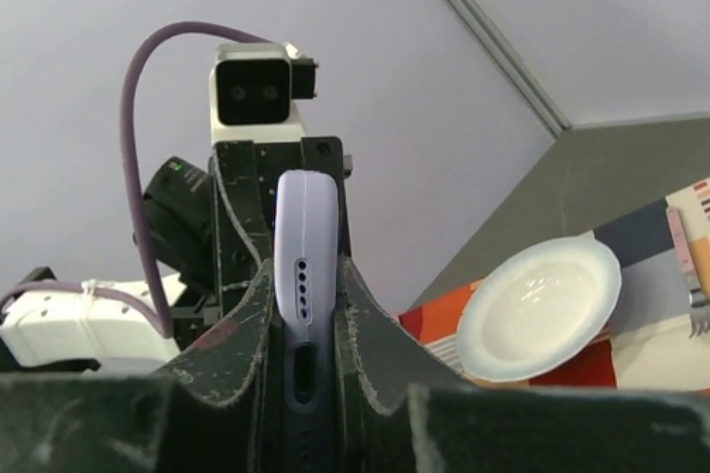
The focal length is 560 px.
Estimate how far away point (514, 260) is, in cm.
71.4
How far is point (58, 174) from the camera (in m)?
0.788
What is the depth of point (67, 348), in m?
0.460
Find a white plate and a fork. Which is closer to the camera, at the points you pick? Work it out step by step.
White plate: at (537, 311), depth ≈ 65.0 cm
Fork: at (703, 311), depth ≈ 50.5 cm
Depths: 50.5 < 65.0
Closer: fork
